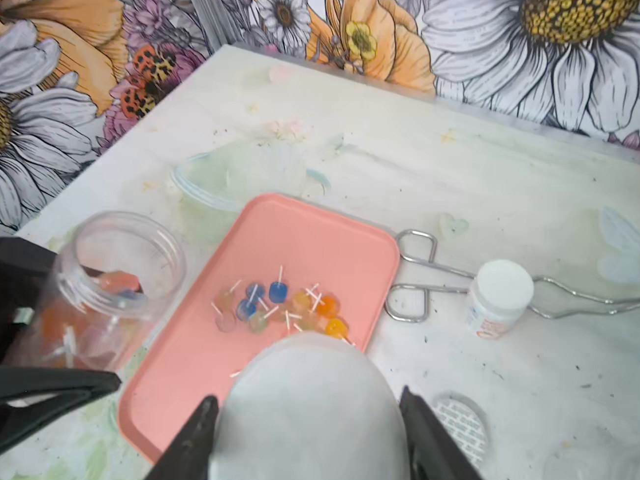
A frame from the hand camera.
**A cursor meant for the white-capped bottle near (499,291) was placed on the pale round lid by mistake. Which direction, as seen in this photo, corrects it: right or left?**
right

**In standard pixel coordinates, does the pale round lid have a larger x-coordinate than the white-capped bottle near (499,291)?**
no

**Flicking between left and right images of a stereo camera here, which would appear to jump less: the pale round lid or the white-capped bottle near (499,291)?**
the white-capped bottle

